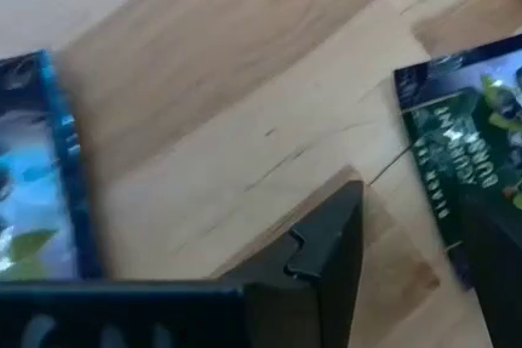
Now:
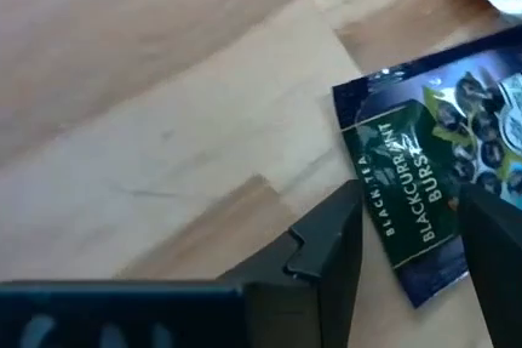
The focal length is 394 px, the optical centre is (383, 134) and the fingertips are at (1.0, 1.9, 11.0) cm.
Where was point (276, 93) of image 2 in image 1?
[361, 92]
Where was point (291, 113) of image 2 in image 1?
[374, 108]
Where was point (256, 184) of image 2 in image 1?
[346, 174]
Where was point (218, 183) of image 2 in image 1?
[315, 174]
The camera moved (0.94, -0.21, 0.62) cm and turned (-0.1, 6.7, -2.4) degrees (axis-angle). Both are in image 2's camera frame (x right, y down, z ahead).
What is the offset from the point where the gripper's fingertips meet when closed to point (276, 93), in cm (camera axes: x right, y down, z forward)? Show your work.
In image 1: (361, 92)
Lens distortion: small
Corrected for the turn = (361, 92) rotated by (0.1, -6.7, 2.4) degrees = (316, 89)
Parallax in x = 316 − 276 = 40 px
Pixels from centre = 316 − 383 = -67 px
Depth = (focal length × move right − pixels from centre × move ahead) ÷ parallax = (394 × 0.94 − (-67) × 0.62) ÷ 40 = (370.36 − (-41.54)) ÷ 40 = 411.9 ÷ 40 = 10.3 cm
Right of the camera = (x − centre x) × depth ÷ focal length = (276 − 383) × 10.3 ÷ 394 = -2.8 cm
Down from the camera = (y − centre y) × depth ÷ focal length = (93 − 134) × 10.3 ÷ 394 = -1.1 cm
Offset = (right, down, depth) − fingertips = (-2.8, -1.1, 10.3) − (1.0, 1.9, 11.0) = (-3.8, -3.0, -0.7) cm
Between the fingers? no
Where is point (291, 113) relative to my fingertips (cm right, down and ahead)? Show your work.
In image 1: (374, 108)
Lens distortion: small
Corrected for the turn = (374, 108) rotated by (0.1, -6.7, 2.4) degrees = (329, 106)
Parallax in x = 329 − 291 = 38 px
Pixels from centre = 329 − 383 = -54 px
Depth = (focal length × move right − pixels from centre × move ahead) ÷ parallax = (394 × 0.94 − (-54) × 0.62) ÷ 38 = (370.36 − (-33.48)) ÷ 38 = 403.84 ÷ 38 = 10.6 cm
Right of the camera = (x − centre x) × depth ÷ focal length = (291 − 383) × 10.6 ÷ 394 = -2.5 cm
Down from the camera = (y − centre y) × depth ÷ focal length = (113 − 134) × 10.6 ÷ 394 = -0.6 cm
Offset = (right, down, depth) − fingertips = (-2.5, -0.6, 10.6) − (1.0, 1.9, 11.0) = (-3.5, -2.5, -0.4) cm
Between the fingers? no
